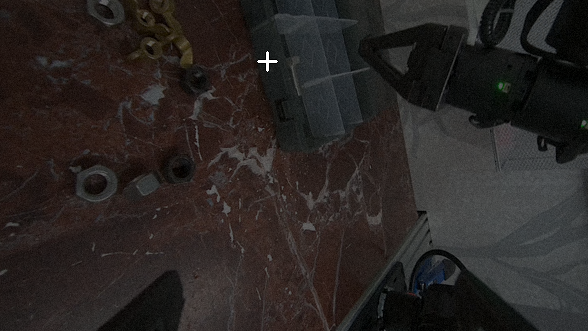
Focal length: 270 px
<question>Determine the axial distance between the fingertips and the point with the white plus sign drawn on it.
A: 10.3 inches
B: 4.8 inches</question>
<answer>A</answer>
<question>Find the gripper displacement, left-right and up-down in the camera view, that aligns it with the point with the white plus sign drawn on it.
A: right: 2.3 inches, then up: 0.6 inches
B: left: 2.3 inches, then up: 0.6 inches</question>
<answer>B</answer>
